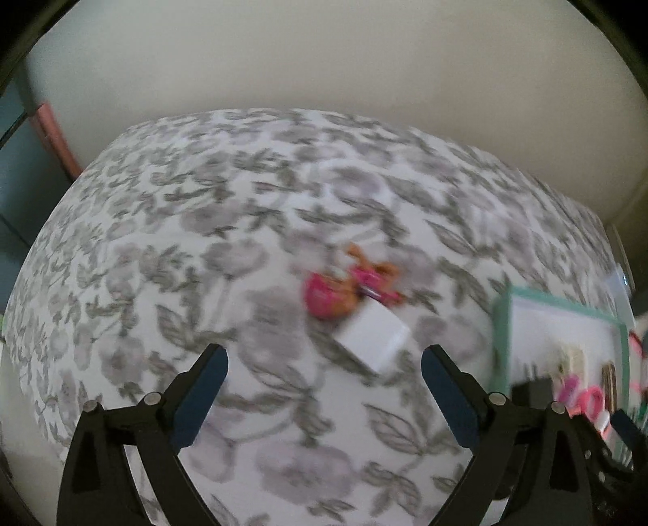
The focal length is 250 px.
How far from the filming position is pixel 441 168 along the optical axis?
28.7 cm

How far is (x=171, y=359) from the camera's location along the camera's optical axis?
0.594 ft

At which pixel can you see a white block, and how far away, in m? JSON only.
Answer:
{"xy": [374, 342], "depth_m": 0.164}

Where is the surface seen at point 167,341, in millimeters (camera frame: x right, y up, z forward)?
(-141, -57, 189)

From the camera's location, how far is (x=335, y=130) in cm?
33.1

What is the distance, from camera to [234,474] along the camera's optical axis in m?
0.138

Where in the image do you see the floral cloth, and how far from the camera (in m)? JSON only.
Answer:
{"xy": [182, 263], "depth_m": 0.225}

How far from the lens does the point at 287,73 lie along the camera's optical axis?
334mm

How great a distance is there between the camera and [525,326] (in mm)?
182

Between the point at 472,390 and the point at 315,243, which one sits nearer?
the point at 472,390

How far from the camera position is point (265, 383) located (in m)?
0.175

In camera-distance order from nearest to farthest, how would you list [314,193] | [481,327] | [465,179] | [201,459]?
1. [201,459]
2. [481,327]
3. [314,193]
4. [465,179]

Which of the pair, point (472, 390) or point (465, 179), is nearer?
point (472, 390)

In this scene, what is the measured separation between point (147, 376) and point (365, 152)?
360 millimetres

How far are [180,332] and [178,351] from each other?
0.058 feet

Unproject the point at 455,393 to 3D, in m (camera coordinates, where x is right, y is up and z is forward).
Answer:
(0.048, -0.042, 0.073)

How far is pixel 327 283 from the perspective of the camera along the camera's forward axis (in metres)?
0.175

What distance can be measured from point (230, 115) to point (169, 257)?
0.332 meters

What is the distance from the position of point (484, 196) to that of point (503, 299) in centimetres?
16.2
